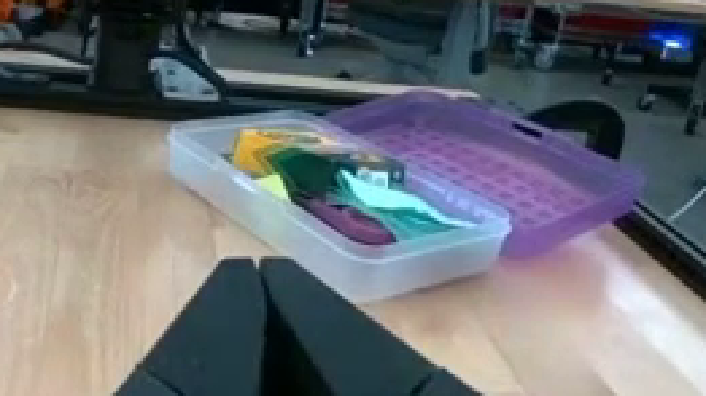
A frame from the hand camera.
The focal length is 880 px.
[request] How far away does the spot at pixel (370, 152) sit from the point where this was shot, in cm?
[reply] The camera is 60.7 cm from the spot at pixel (370, 152).
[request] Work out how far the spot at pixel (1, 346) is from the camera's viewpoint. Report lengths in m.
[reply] 0.394 m, roughly.
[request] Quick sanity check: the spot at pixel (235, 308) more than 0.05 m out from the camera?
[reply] yep
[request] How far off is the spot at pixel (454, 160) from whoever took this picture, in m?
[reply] That's 0.687 m.
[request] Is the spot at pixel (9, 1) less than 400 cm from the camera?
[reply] yep
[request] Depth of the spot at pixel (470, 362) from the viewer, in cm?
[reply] Approximately 46.8 cm.
